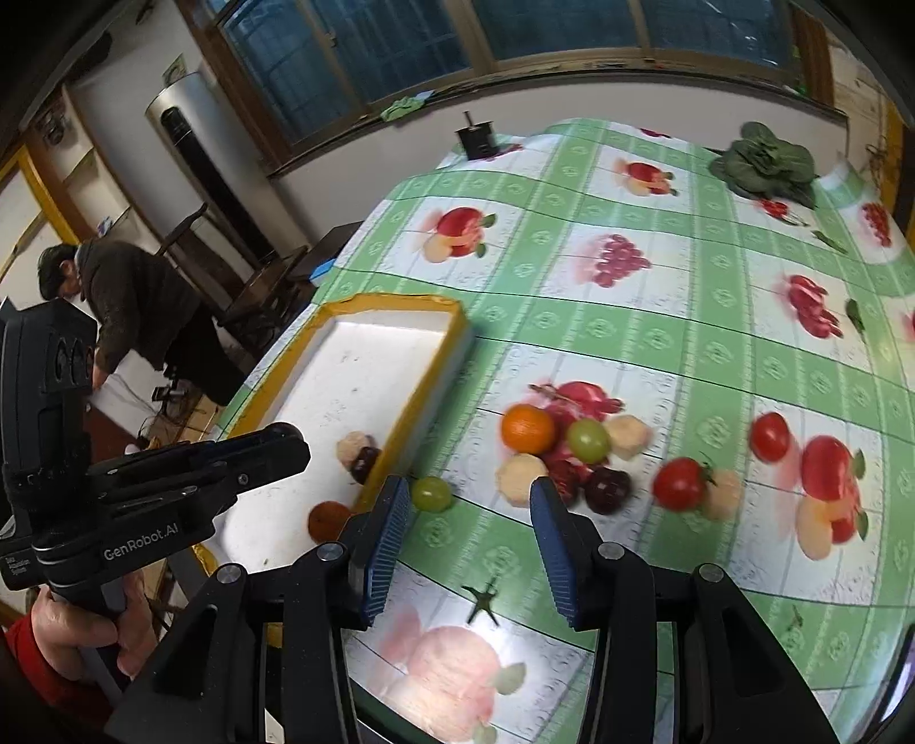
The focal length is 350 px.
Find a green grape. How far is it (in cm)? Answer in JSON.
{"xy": [588, 439], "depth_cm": 20.2}
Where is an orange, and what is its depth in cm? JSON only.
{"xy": [329, 518], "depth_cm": 21.7}
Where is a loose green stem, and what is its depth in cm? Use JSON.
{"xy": [484, 598], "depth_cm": 18.5}
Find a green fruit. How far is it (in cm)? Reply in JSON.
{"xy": [432, 494], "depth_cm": 21.8}
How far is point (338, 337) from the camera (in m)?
0.37
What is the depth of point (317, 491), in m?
0.27
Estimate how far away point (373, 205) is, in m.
1.57
